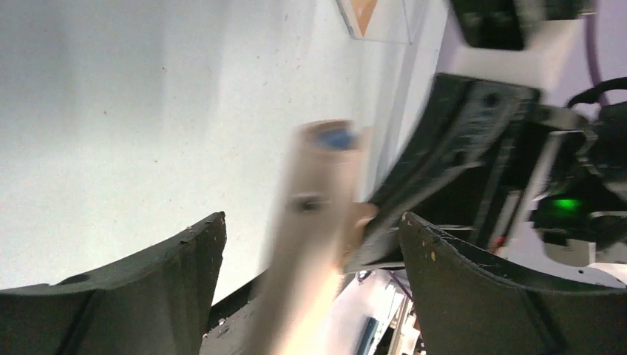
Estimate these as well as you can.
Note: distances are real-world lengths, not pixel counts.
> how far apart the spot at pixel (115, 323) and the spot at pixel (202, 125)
143 millimeters
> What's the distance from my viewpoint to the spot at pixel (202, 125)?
192 millimeters
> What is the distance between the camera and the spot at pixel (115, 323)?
66 millimeters
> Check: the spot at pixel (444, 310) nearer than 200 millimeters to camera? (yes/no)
Yes
